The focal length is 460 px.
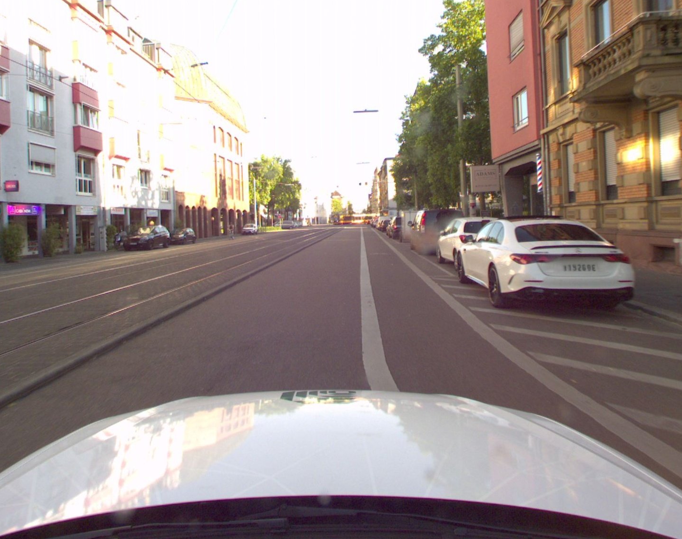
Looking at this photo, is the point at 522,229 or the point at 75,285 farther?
the point at 75,285

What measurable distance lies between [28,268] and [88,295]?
1469 centimetres

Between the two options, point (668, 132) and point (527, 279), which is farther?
point (668, 132)

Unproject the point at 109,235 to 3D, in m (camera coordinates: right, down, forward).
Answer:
(-16.16, -2.35, 30.98)

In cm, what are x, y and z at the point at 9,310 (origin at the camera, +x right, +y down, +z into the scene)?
(-609, 73, 819)

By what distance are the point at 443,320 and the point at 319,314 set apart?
6.29 ft

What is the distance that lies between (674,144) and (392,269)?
737 centimetres

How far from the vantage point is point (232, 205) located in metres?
63.0

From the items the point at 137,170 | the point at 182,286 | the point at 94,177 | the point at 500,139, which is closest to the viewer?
the point at 182,286

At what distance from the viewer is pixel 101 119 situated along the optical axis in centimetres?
3037

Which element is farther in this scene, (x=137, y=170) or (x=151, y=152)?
(x=151, y=152)

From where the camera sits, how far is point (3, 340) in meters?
5.96

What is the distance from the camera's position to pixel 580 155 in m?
14.7

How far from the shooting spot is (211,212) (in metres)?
53.4

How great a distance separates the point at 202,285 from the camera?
10.5 metres

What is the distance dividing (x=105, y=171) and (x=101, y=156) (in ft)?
3.62

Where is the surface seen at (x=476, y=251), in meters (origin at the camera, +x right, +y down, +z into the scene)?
(2.61, -0.39, 9.28)

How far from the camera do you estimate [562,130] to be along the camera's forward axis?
50.7ft

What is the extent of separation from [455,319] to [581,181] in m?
10.2

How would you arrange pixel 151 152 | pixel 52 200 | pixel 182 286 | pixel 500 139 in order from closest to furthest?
pixel 182 286 < pixel 500 139 < pixel 52 200 < pixel 151 152

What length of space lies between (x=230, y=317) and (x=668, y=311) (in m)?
6.46

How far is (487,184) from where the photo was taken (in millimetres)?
22478

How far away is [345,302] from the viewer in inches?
338
